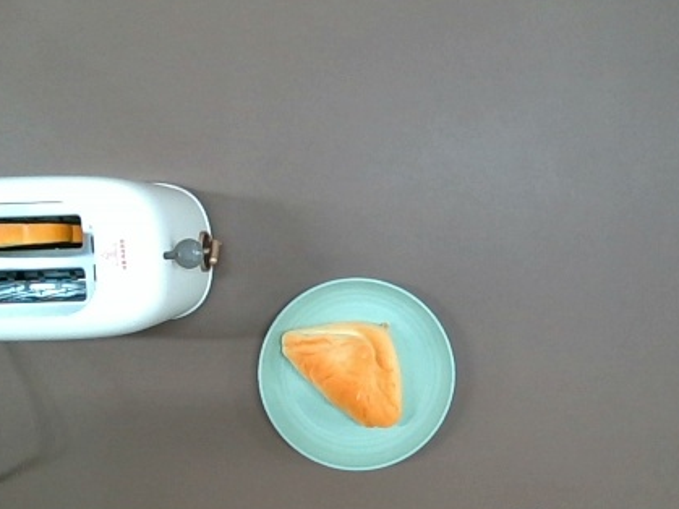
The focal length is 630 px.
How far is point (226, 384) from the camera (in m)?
0.660
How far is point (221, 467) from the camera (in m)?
0.669
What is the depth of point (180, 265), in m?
0.500
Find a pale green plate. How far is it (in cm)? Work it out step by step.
Position in the image: (313, 427)
Endpoints: (258, 374), (454, 374)
Apparent size = 454 - 258 = 196 px
Actual size ~ 20.1 cm
Distance from the camera = focal length * actual size / apparent size = 630 * 20.1 / 196 = 64.6 cm
